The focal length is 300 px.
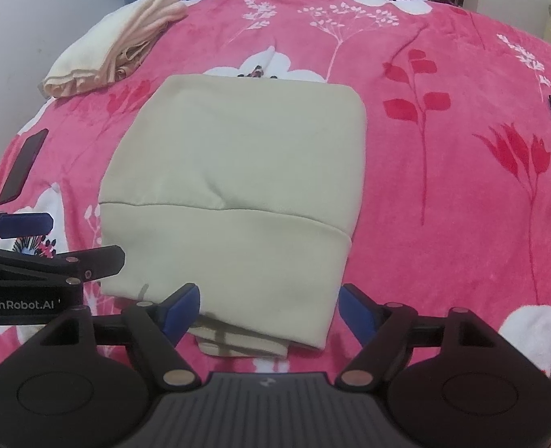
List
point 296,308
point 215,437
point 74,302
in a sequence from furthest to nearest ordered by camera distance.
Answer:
point 296,308 > point 74,302 > point 215,437

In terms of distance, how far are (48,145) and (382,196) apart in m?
0.543

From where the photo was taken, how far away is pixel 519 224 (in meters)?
0.243

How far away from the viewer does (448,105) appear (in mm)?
343

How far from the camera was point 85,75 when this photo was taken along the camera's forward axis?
43.6 centimetres

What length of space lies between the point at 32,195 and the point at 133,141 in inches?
9.37

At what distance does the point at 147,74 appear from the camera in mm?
477

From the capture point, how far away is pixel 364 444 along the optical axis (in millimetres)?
41

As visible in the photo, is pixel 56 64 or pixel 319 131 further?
pixel 56 64

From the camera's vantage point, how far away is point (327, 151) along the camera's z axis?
264 mm

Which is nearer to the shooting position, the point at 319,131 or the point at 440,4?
the point at 319,131

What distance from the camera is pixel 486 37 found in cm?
42.8

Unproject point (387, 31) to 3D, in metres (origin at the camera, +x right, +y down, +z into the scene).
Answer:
(0.211, -0.355, 0.448)

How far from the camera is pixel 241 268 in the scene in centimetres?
21.4

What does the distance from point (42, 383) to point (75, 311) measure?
0.107 feet

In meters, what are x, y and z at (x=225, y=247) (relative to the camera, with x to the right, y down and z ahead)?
(-0.037, 0.017, 0.222)

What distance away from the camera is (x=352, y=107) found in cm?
29.8

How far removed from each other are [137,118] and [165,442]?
1.162ft

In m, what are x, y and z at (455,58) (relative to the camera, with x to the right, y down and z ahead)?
(0.317, -0.288, 0.399)

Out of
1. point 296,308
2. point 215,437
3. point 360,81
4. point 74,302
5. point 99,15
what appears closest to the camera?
point 215,437

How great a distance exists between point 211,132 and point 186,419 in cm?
27.6
